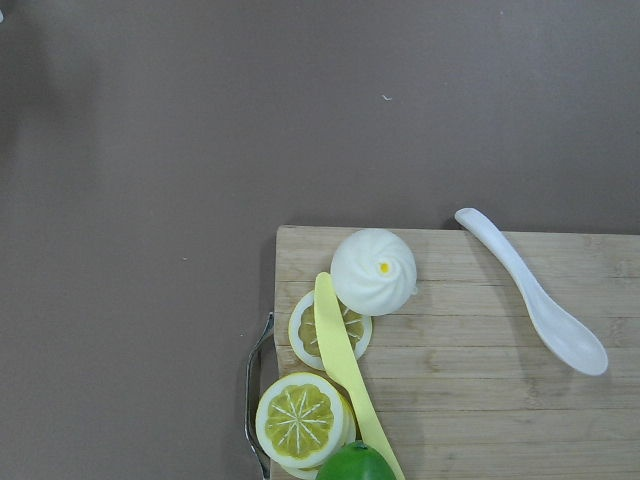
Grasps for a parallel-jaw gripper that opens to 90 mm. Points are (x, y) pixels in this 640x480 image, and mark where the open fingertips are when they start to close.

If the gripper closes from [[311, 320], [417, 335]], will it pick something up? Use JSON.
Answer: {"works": false, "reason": "slips"}

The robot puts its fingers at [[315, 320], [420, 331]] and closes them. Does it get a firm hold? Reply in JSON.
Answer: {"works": false, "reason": "slips"}

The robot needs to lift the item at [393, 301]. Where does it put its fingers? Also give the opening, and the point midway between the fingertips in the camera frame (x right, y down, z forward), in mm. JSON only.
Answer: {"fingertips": [[346, 220], [395, 327]], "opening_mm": 79, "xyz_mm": [34, 21, 316]}

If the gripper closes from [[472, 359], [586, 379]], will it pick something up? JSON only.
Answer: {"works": false, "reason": "slips"}

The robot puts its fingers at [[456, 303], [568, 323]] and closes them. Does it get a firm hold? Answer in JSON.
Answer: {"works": false, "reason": "finger_hits_object"}

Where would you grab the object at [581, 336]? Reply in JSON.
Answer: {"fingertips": [[504, 313], [545, 275]]}

